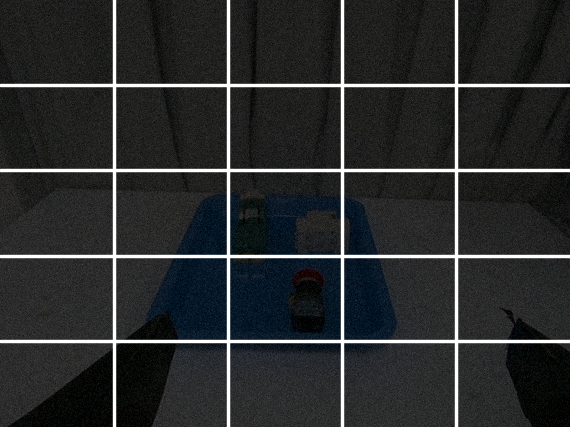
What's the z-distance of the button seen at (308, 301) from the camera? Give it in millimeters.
450 millimeters
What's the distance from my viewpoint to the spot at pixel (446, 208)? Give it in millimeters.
721 millimeters
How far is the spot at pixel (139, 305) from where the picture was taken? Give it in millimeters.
490 millimeters
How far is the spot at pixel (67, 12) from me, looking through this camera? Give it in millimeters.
598 millimeters
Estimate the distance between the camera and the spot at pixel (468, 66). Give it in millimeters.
623 millimeters
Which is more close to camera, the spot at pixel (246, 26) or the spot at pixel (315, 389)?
the spot at pixel (315, 389)
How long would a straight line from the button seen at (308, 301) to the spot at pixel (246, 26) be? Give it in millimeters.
398 millimeters
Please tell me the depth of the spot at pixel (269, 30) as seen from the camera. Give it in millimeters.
595 millimeters
